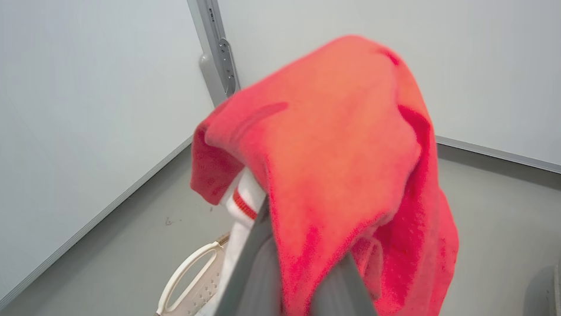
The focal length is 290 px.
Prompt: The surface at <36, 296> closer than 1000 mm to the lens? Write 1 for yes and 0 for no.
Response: 1

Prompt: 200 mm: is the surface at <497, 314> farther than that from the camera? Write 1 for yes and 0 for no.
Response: 1

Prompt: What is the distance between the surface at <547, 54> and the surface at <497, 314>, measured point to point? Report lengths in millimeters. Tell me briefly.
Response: I'd say 428 mm.

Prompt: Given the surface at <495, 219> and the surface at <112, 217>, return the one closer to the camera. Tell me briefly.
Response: The closer one is the surface at <495, 219>.

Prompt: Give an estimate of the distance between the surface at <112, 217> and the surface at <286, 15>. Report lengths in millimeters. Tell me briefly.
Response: It's about 623 mm.

